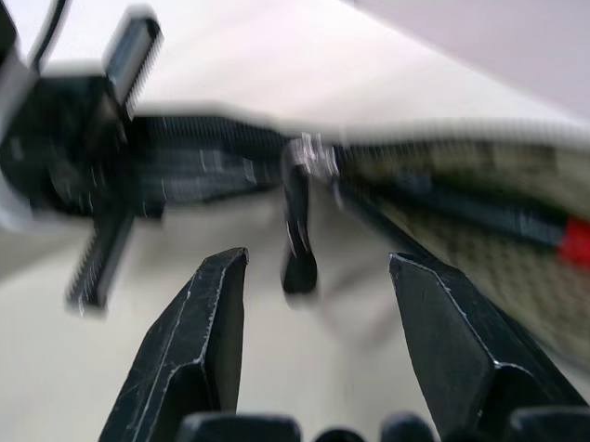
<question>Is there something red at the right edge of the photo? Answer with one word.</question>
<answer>Yes</answer>
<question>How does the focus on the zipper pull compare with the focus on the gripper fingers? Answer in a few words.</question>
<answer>Blurrier than the fingers</answer>
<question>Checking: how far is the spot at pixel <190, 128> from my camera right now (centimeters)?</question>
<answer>The depth is 14.1 centimetres.</answer>
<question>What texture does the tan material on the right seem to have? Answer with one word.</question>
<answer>Mesh</answer>
